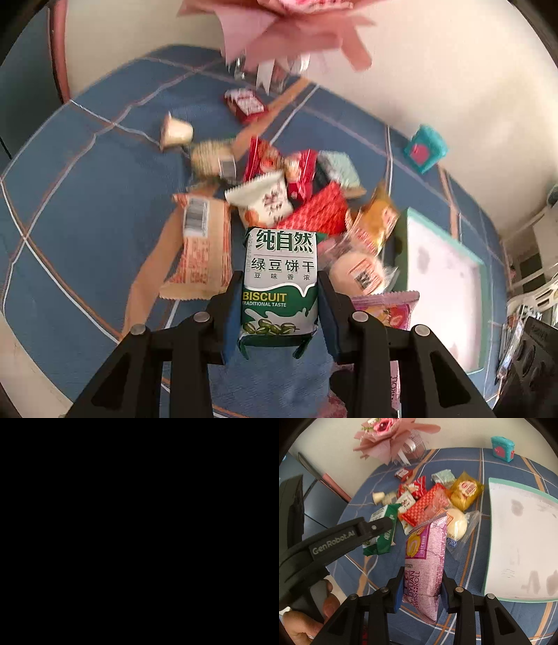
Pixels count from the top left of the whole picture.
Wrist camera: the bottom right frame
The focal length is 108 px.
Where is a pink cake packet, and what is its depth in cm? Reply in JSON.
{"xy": [425, 566], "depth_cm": 8.3}
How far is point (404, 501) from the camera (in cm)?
23.7
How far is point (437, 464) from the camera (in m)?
0.297
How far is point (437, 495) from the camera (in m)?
0.179
